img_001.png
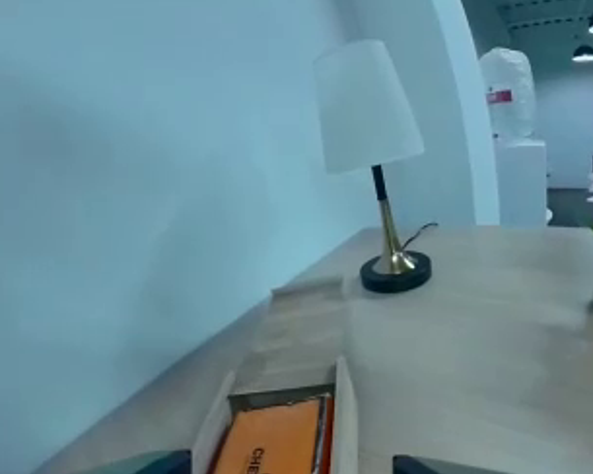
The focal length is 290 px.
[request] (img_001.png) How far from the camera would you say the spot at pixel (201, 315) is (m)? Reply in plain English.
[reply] From the lens, the spot at pixel (201, 315) is about 0.508 metres away.
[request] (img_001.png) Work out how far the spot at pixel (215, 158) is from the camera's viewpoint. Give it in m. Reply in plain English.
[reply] The distance between the lens and the spot at pixel (215, 158) is 0.551 metres.
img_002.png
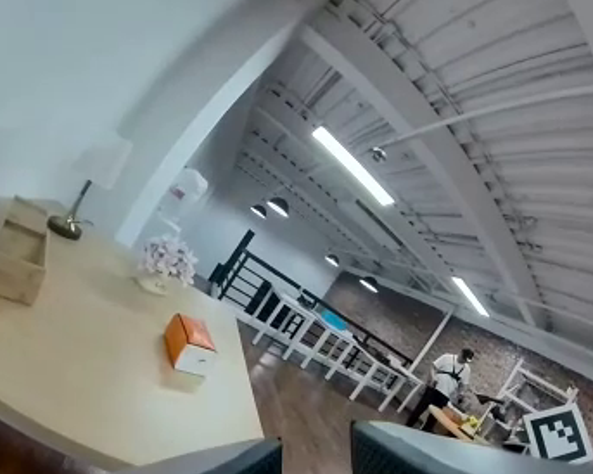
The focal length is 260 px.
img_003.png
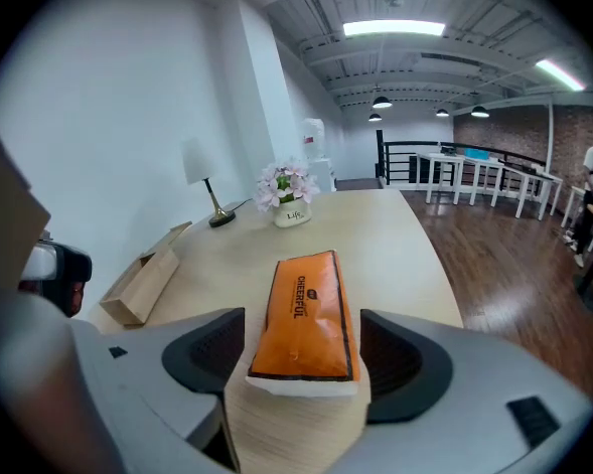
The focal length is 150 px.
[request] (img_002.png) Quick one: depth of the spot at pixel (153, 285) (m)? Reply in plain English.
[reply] The distance from the camera to the spot at pixel (153, 285) is 0.818 metres.
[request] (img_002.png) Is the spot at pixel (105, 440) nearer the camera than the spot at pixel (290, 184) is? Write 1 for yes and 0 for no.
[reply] 1
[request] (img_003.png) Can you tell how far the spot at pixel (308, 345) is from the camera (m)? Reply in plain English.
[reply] The z-distance from the camera to the spot at pixel (308, 345) is 0.104 metres.
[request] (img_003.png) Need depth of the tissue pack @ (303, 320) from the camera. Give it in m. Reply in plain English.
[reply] From the lens, the tissue pack @ (303, 320) is about 0.124 metres away.
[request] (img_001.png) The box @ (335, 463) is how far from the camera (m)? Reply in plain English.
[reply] The distance from the camera to the box @ (335, 463) is 0.140 metres.
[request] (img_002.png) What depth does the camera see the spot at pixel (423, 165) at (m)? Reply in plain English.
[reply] Seen from the camera, the spot at pixel (423, 165) lies at a depth of 2.948 metres.
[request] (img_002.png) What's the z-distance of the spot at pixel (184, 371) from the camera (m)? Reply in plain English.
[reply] The spot at pixel (184, 371) sits 0.516 metres from the camera.
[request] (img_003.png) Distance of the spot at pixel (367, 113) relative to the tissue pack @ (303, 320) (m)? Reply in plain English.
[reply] Measured point to point, the tissue pack @ (303, 320) and the spot at pixel (367, 113) are 5.961 metres apart.
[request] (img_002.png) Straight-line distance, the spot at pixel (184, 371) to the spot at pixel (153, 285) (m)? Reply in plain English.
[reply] The Euclidean distance from the spot at pixel (184, 371) to the spot at pixel (153, 285) measures 0.404 metres.
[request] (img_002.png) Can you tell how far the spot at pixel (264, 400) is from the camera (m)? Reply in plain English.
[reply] The distance between the camera and the spot at pixel (264, 400) comes out to 1.973 metres.
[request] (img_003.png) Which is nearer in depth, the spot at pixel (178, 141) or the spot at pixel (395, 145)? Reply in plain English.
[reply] Comparing how far the spot at pixel (178, 141) and the spot at pixel (395, 145) are from the camera, the nearer is the spot at pixel (178, 141).
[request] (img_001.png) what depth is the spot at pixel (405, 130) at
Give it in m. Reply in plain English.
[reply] From where the picture was taken, the spot at pixel (405, 130) is about 0.409 metres away.
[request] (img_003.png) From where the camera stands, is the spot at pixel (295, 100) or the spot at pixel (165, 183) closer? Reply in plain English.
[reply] Looking at the spot at pixel (295, 100) and the spot at pixel (165, 183), the camera sits closer to the spot at pixel (165, 183).
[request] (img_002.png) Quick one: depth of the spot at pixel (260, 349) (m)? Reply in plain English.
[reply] Looking through the camera, the spot at pixel (260, 349) is about 3.227 metres away.
